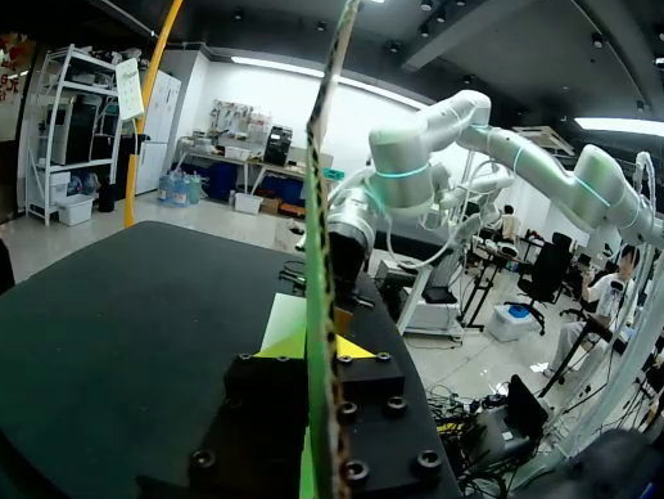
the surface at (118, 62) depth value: 190.8 centimetres
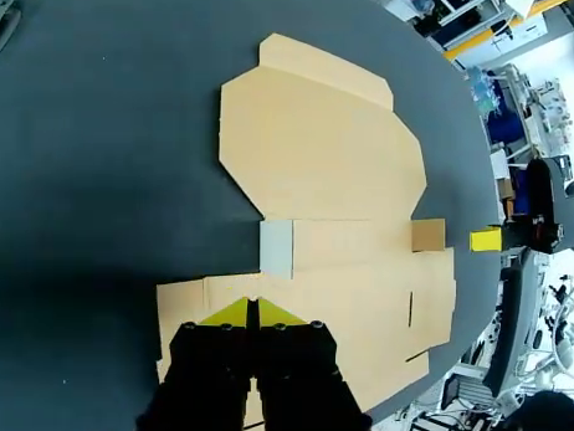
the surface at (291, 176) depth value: 20.8 centimetres
